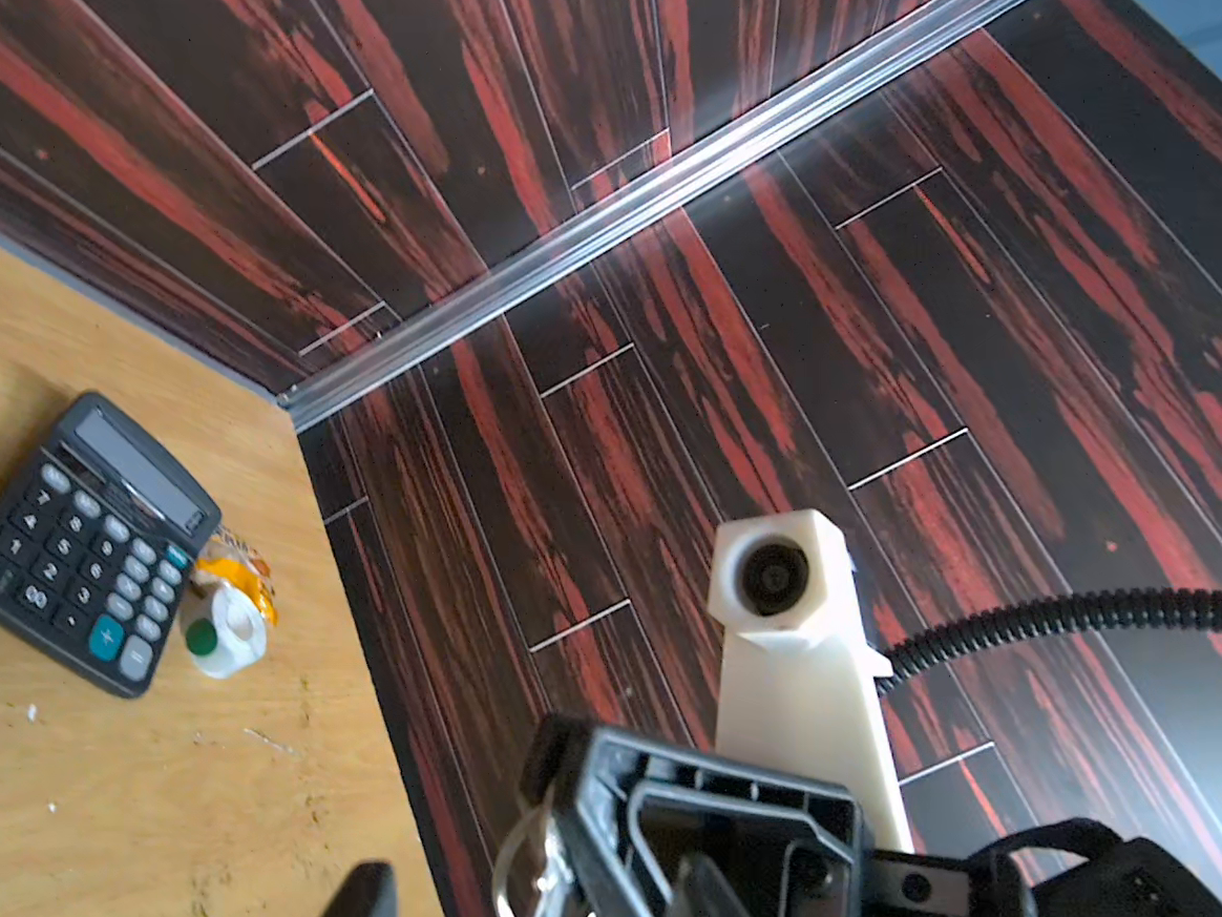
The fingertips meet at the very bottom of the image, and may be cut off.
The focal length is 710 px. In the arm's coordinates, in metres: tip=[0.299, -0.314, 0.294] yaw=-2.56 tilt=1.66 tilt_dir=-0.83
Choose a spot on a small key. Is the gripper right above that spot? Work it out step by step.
Small key: at (552, 887)
Going straight down, the gripper lands: below the picture
Error right in the picture ≈ 0.010 m
Error up in the picture ≈ 0.013 m
Picture right, in the arm's axes = (cos(yaw), sin(yaw)) = (cos(-2.56), sin(-2.56)) = (-0.836, -0.549)
Picture up, in the arm's axes = (-sin(yaw), cos(yaw)) = (0.549, -0.836)
Move = error right · picture right + error up · picture up = 0.010 · (-0.836, -0.549) + 0.013 · (0.549, -0.836) = (-0.001, -0.016) m
Target = tip + move = (0.299, -0.314) + (-0.001, -0.016) = (0.298, -0.330) m
Distance to move = √((-0.001)² + (-0.016)²) = 0.016 m
Lined up (within 0.02 m)? 0.016 < 0.02, so yes
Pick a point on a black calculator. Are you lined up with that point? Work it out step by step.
Black calculator: at (77, 558)
Going straight down, the gripper lands: below the picture
Error right in the picture ≈ -0.067 m
Error up in the picture ≈ 0.301 m
Picture right, in the arm's axes = (cos(yaw), sin(yaw)) = (cos(-2.56), sin(-2.56)) = (-0.836, -0.549)
Picture up, in the arm's axes = (-sin(yaw), cos(yaw)) = (0.549, -0.836)
Move = error right · picture right + error up · picture up = -0.067 · (-0.836, -0.549) + 0.301 · (0.549, -0.836) = (0.221, -0.215) m
Target = tip + move = (0.299, -0.314) + (0.221, -0.215) = (0.520, -0.529) m
Distance to move = √(0.221² + (-0.215)²) = 0.308 m
Lined up (within 0.02 m)? 0.308 ≥ 0.02, so no
